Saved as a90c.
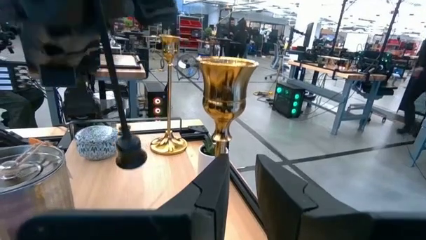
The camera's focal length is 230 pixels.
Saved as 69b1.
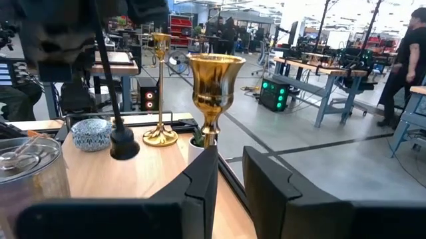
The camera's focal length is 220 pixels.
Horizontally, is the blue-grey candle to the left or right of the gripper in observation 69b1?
left
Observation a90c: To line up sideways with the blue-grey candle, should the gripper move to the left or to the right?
left
